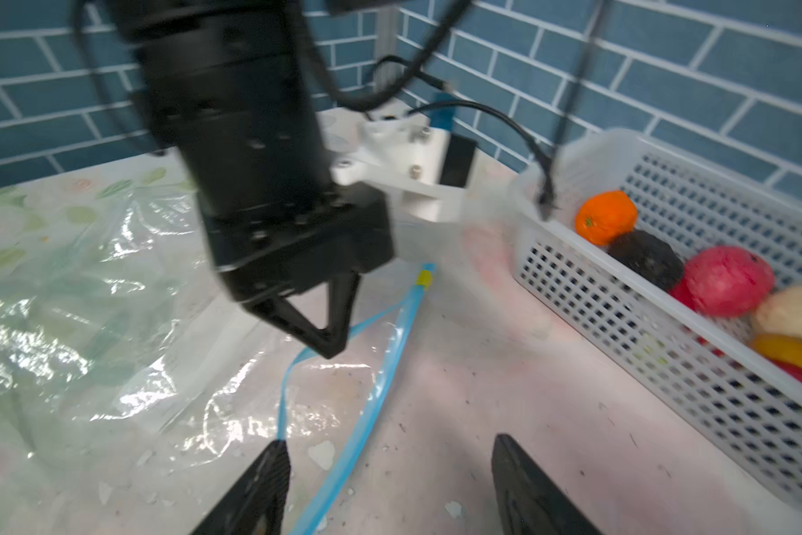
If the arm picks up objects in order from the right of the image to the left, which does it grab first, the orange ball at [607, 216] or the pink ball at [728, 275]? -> the pink ball
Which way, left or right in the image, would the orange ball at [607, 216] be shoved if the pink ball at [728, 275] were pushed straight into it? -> left
